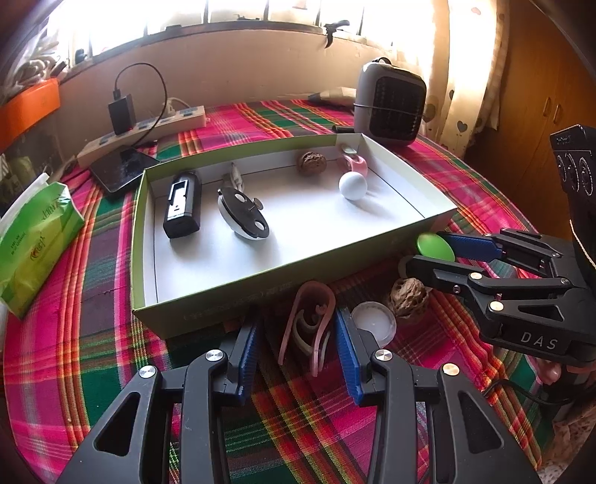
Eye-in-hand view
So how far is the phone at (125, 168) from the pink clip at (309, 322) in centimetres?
About 28.4 cm.
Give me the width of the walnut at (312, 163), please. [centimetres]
About 2.9 cm.
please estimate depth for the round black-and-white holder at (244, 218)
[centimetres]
About 14.4 cm.
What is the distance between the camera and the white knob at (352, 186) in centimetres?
About 19.2 cm.
